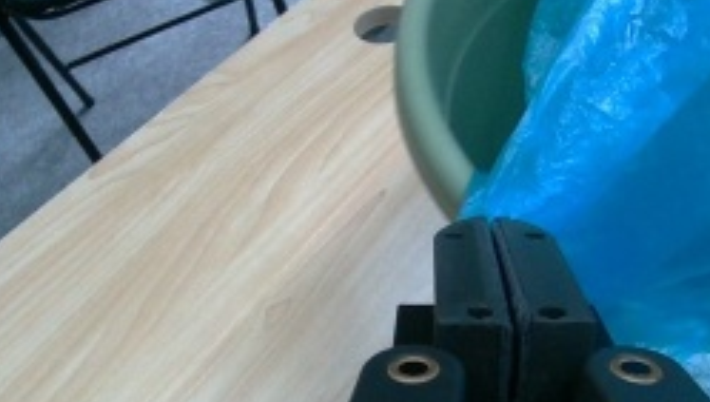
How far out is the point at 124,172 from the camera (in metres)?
0.45

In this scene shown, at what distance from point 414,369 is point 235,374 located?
0.28 m

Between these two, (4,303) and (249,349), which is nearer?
(249,349)

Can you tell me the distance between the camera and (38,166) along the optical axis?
4.649 feet

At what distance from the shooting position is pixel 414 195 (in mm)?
386

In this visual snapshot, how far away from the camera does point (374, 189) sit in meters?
0.40

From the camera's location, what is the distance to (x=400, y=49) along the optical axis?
157 mm

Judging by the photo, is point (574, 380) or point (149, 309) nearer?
point (574, 380)

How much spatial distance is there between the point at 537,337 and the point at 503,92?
160 millimetres

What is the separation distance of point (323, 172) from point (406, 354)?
342 mm

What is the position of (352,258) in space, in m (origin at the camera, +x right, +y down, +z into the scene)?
(-0.001, 0.034, 0.364)

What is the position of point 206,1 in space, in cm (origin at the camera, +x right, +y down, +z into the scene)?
(-37.5, -51.1, 169.1)

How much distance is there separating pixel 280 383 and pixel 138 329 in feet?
0.31

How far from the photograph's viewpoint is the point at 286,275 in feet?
1.20

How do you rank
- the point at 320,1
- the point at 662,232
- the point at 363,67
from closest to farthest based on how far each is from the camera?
the point at 662,232 < the point at 363,67 < the point at 320,1

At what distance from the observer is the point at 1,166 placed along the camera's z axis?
1.44 m

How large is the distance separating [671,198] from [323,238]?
0.870ft

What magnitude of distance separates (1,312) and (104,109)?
1191 mm

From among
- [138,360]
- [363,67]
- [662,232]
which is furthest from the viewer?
[363,67]

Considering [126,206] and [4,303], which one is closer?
[4,303]

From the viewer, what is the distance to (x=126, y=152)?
1.501 feet

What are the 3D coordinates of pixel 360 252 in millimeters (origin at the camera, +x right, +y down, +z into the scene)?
(4, 31, 365)

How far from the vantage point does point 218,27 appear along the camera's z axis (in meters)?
1.62
